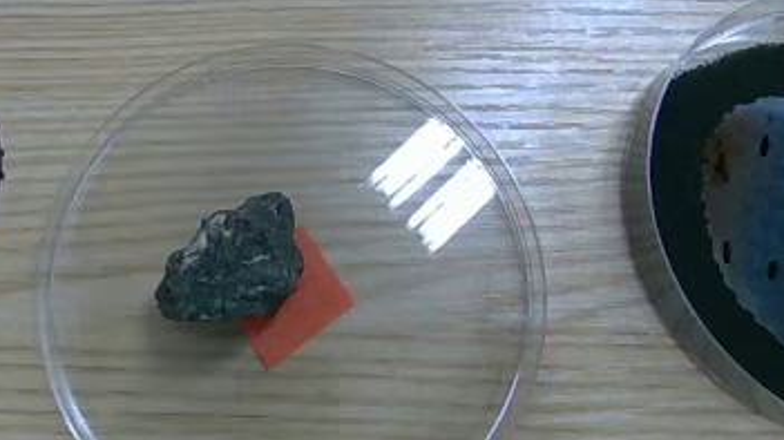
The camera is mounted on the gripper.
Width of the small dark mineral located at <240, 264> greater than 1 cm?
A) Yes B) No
A) Yes

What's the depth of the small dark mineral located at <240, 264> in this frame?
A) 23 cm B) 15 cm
B) 15 cm

